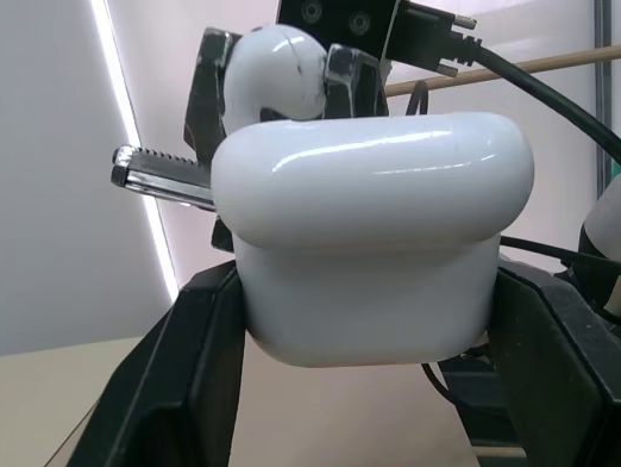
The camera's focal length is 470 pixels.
Q1. What depth would a depth sensor at the camera report for the surface at <43, 462>? Roughly is fine.
A1. 16 in.

Q2. I need to know which of the surface at <349, 148> and the surface at <314, 87> is farther from the camera.
A2. The surface at <314, 87>.

Q3. The surface at <43, 462> is how far from the surface at <314, 87>? Roughly is fine.
A3. 18 in.

Q4. distance camera the surface at <214, 180>
Roughly is fine.
A4. 3 in.

